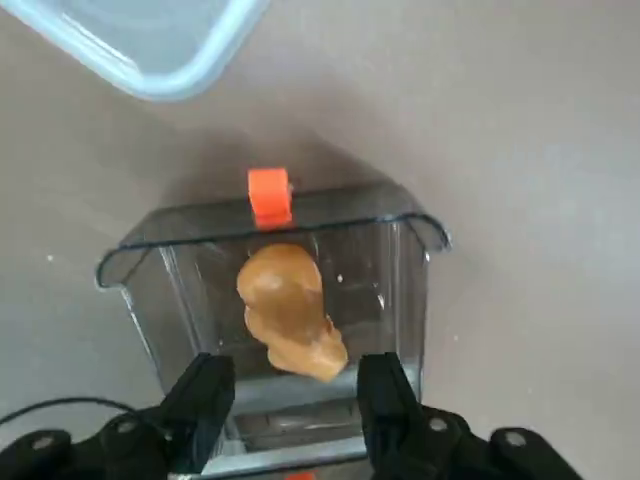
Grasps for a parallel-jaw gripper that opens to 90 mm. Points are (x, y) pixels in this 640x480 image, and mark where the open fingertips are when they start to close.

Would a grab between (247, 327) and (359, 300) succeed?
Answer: Yes

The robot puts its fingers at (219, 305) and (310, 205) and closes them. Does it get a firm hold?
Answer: No

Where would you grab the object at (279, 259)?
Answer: [[236, 310], [347, 280]]

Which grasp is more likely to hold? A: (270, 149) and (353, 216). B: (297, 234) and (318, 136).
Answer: B

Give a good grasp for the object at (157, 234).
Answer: [[267, 102], [269, 254]]

